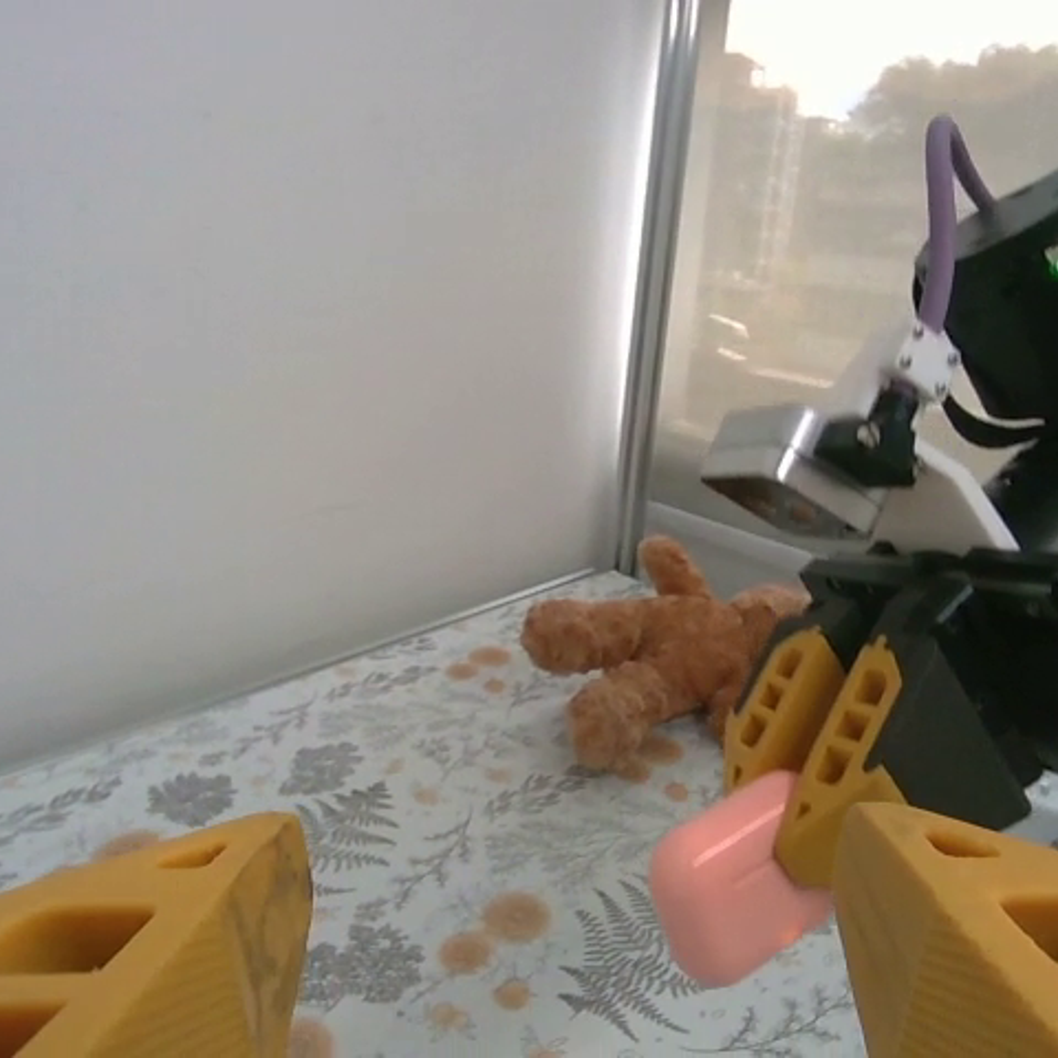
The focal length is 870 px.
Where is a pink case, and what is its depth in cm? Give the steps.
Pixel: (728, 902)
Edges: (702, 814), (783, 948)
Span in pixels = sqrt((783 - 702)^2 + (948 - 814)^2) = 157 px
Real span: about 4.1 cm
Depth = focal length * real span / span in pixels = 870 * 4.1 / 157 = 22.7 cm
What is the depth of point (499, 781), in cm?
65.2
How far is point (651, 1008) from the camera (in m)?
0.469
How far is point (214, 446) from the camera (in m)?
0.722
